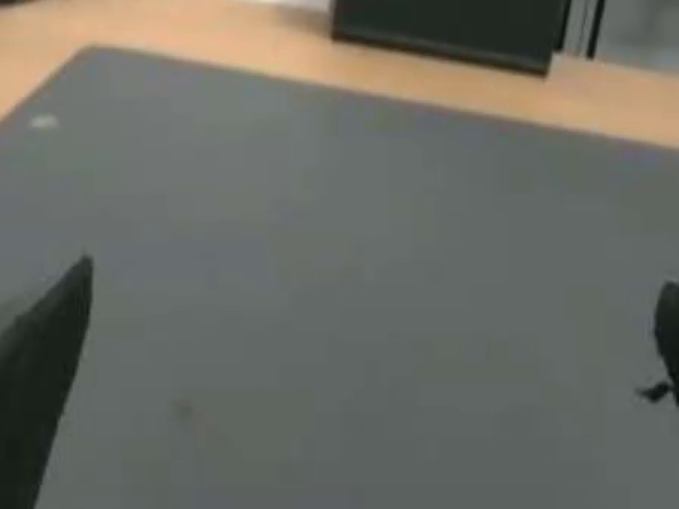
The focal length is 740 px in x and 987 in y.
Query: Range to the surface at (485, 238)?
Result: It's roughly 376 mm from the lens.
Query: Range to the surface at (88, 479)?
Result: It's roughly 203 mm from the lens.
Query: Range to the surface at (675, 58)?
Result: It's roughly 2875 mm from the lens.
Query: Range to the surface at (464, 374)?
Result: It's roughly 277 mm from the lens.
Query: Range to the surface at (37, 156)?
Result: It's roughly 365 mm from the lens.
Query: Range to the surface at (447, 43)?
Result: It's roughly 675 mm from the lens.
